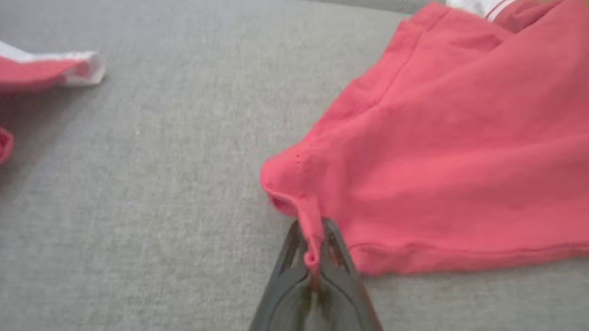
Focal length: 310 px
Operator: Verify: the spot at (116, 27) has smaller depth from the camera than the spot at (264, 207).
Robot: Nope.
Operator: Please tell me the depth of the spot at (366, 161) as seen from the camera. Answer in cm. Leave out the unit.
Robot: 13.1
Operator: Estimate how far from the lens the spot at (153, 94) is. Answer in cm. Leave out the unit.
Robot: 15.9
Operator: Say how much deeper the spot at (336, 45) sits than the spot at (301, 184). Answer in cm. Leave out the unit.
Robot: 10.6
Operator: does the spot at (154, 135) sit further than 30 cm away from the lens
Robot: Nope.
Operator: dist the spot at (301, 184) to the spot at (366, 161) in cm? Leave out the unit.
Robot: 3.5
